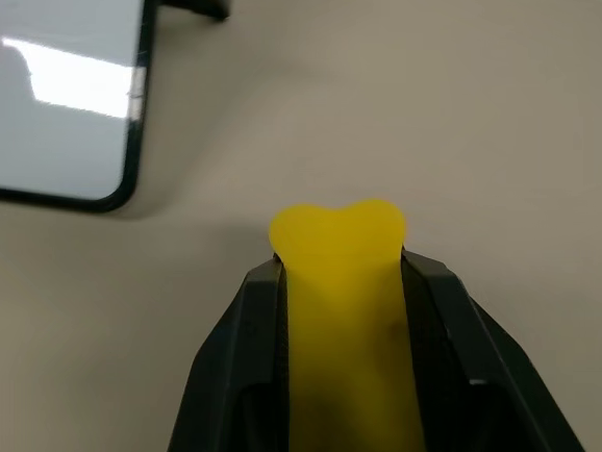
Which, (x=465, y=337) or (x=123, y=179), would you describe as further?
(x=123, y=179)

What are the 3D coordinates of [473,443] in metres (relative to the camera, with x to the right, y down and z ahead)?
(0.027, 0.034, 0.063)

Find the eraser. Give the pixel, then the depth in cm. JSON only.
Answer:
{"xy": [340, 297], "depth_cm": 8.8}

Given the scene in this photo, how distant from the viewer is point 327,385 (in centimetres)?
8.1

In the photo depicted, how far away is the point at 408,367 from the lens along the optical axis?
82 mm

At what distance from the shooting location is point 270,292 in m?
0.08

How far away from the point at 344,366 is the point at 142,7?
126 millimetres

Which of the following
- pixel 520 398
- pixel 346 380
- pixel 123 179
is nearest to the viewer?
pixel 520 398

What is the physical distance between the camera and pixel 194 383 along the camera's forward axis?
0.06 meters

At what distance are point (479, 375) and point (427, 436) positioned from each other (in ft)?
0.07

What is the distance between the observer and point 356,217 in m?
0.10

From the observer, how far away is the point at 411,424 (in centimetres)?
7.8

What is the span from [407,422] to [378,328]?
0.02m

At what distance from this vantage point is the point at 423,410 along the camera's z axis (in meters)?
0.08

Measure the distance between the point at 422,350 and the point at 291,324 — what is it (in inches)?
1.04

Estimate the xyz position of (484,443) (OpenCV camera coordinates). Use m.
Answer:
(0.029, 0.034, 0.063)

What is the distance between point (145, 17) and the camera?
0.13 metres
